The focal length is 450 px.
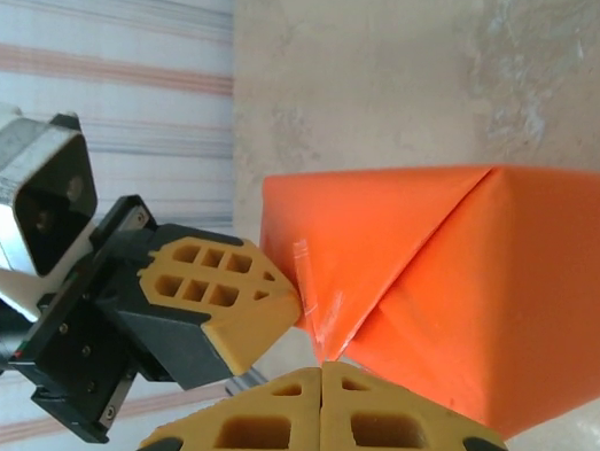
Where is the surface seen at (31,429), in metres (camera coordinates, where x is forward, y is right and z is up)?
(0.667, -0.386, -0.294)

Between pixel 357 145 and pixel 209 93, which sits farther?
pixel 209 93

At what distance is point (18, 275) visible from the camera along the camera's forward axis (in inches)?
7.07

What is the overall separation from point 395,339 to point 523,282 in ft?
0.14

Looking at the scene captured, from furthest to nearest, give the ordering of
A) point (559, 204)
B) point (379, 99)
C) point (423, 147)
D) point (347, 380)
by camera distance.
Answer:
point (379, 99) > point (423, 147) > point (559, 204) > point (347, 380)

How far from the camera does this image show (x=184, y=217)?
746 millimetres

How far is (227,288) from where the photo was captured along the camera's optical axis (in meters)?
0.19

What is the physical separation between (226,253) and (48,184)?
7.4 cm

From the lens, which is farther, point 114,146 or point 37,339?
point 114,146

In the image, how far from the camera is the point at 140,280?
187 mm

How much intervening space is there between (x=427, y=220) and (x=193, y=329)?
99 millimetres

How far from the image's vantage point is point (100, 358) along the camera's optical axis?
19.2cm

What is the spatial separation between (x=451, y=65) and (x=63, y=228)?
0.880 ft

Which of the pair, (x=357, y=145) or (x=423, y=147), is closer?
(x=423, y=147)

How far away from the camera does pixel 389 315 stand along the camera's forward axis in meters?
0.14

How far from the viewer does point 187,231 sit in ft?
0.69

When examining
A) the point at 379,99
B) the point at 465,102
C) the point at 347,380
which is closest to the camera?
the point at 347,380

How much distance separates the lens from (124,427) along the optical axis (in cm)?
72.7

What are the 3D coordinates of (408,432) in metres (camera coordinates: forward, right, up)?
(0.071, 0.017, -0.033)

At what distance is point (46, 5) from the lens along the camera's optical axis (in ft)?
2.08

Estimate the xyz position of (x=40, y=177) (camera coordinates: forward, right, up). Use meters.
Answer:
(0.151, -0.085, 0.016)

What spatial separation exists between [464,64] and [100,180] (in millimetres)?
561

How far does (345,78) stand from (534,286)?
359 millimetres
